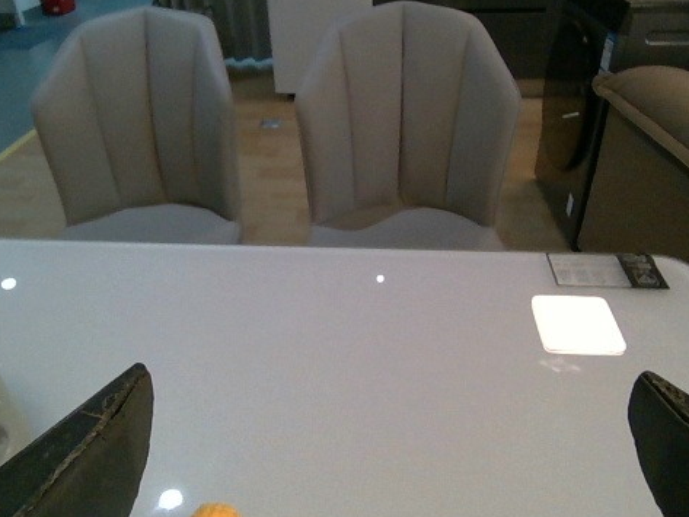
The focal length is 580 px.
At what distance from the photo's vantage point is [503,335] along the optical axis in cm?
65.6

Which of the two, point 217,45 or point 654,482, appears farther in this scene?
point 217,45

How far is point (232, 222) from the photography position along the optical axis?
4.208 feet

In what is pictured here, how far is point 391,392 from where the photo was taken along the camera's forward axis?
0.58 meters

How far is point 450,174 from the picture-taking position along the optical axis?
1.20 m

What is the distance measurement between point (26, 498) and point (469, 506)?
1.518ft

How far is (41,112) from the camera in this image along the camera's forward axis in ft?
3.66

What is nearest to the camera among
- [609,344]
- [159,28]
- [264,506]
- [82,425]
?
[82,425]

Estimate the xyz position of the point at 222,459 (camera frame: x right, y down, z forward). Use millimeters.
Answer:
(-108, 177, 509)

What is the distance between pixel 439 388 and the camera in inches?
23.21

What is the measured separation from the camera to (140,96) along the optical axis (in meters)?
1.18

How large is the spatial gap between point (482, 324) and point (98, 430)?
2.056 ft

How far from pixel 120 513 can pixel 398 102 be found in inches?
44.77

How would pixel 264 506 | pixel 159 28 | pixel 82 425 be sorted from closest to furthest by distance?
pixel 82 425 → pixel 264 506 → pixel 159 28

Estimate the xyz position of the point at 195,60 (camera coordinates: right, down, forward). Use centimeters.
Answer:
(-29.0, -38.7, 112.8)

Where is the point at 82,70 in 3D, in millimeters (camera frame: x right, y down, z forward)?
(-516, -370, 1133)

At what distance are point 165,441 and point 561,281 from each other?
51.1cm

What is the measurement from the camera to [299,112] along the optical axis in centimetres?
111.2

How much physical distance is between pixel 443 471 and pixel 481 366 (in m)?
0.15

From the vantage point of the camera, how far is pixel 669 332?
658 millimetres

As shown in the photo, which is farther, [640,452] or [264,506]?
[264,506]

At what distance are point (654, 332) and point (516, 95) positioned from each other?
56.9cm

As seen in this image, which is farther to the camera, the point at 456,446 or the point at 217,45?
the point at 217,45
